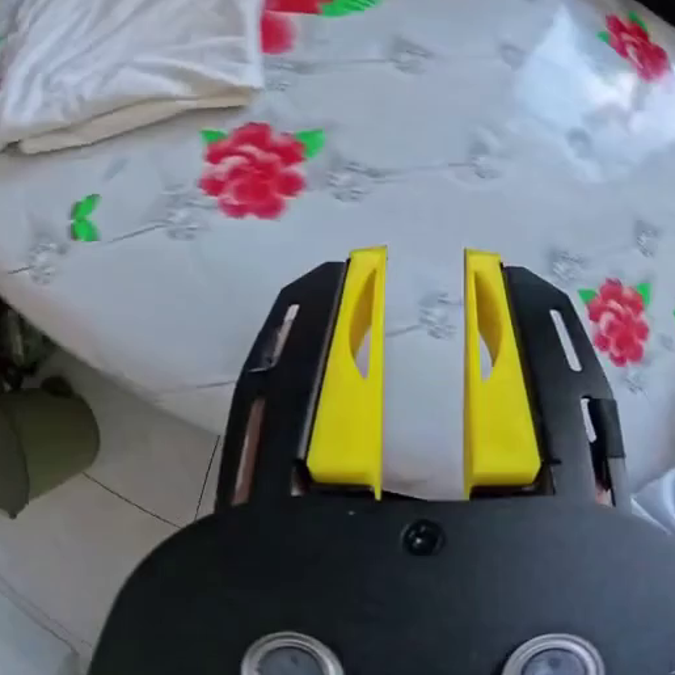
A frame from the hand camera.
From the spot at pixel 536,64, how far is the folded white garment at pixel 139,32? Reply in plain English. Roughly 39.5 cm in a straight line.
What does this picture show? It shows a black and yellow gripper above a pale flowered cover with a folded piece of white fabric on it.
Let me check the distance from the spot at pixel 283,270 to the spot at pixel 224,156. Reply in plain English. Looks like 10.1 cm.
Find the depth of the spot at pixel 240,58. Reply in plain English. About 23.7 cm from the camera.
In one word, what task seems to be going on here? Folding
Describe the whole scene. A black gripper with two yellow fingers is held over a surface covered with a pale cloth printed with red flowers and green leaves. A folded white cloth item lies at the upper left. Pale floor tiles and a greenish bucket-like container can be seen at the lower left.
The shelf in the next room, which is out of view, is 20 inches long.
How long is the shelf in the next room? The shelf is 20 inches long.
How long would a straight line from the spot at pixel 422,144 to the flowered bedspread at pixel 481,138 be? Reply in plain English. Best guess: 5.7 cm.
